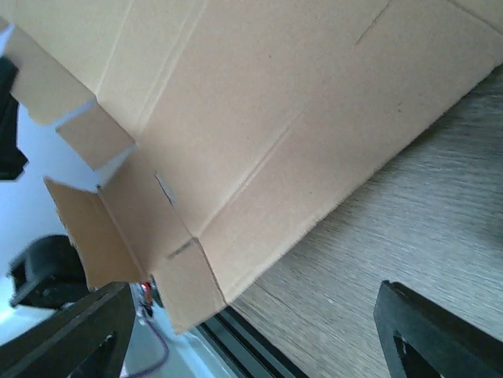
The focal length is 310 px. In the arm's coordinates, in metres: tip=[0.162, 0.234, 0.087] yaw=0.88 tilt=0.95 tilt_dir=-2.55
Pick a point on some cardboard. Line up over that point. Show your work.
Cardboard: at (261, 108)
Where the gripper would land: (389, 244)
Error right in the image ≈ -0.070 m
Error up in the image ≈ 0.063 m
Image right, in the arm's axes = (cos(yaw), sin(yaw)) = (cos(0.88), sin(0.88)) = (0.637, 0.771)
Image up, in the arm's axes = (-sin(yaw), cos(yaw)) = (-0.771, 0.637)
Move = error right × image right + error up × image up = -0.070 × (0.637, 0.771) + 0.063 × (-0.771, 0.637) = (-0.093, -0.014) m
New position = tip + move = (0.162, 0.234) + (-0.093, -0.014) = (0.069, 0.220) m
Length of the move = √((-0.093)² + (-0.014)²) = 0.094 m
Lined up to begin with (within 0.02 m)? 0.094 ≥ 0.02, so no
